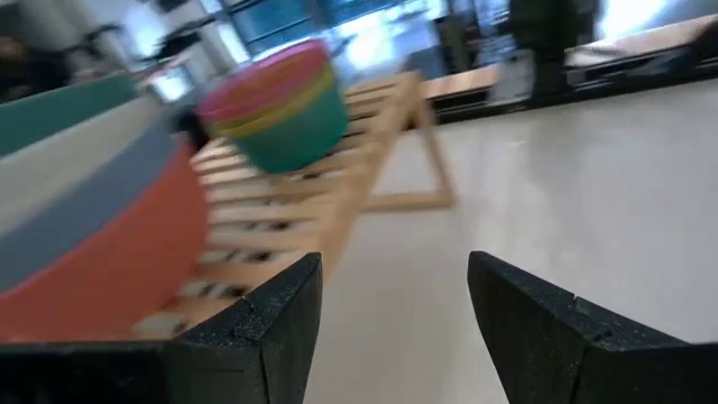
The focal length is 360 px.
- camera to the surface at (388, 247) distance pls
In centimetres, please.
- About 46.9 cm
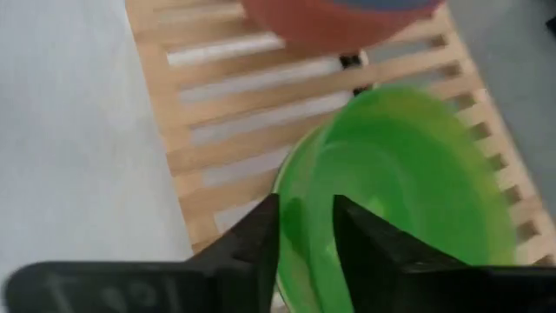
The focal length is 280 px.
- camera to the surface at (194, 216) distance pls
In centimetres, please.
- About 15.6 cm
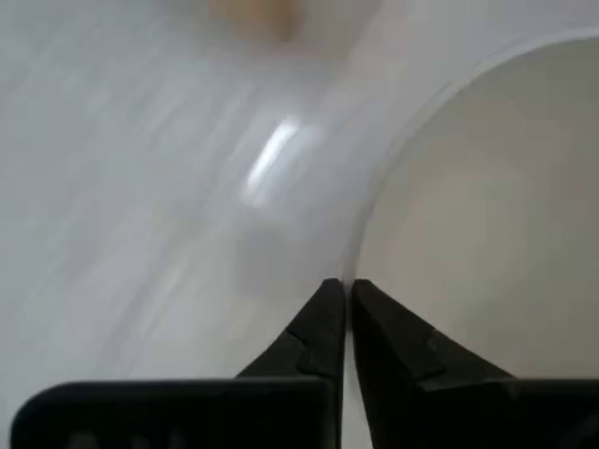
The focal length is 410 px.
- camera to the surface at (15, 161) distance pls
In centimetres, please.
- About 21.6 cm
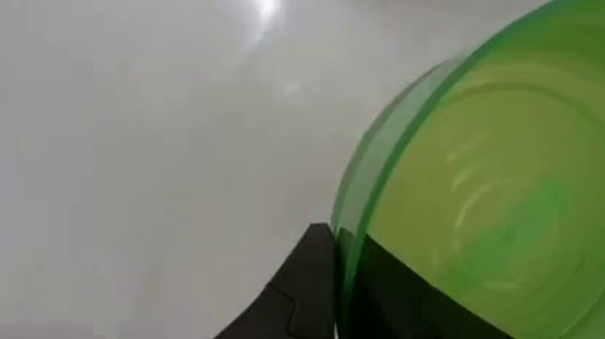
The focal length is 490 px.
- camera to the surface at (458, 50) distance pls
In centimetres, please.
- About 24.6 cm
